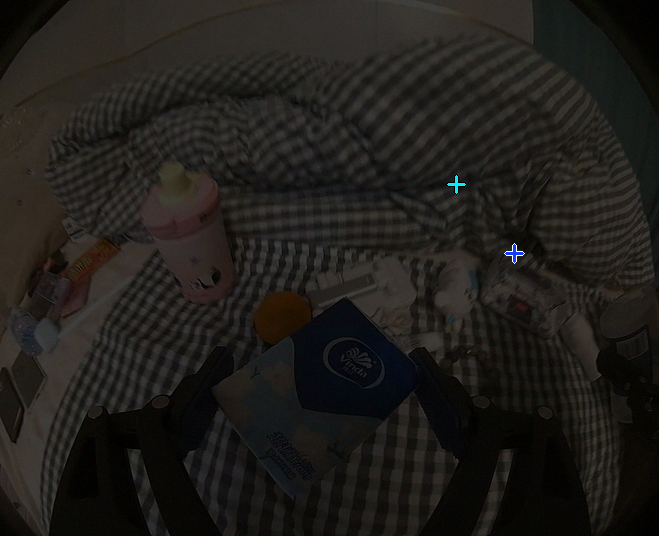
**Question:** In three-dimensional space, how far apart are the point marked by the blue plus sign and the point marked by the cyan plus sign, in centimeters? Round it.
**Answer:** 13

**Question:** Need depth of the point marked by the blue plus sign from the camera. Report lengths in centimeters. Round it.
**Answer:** 29

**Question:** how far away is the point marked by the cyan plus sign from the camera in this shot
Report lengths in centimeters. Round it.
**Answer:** 28

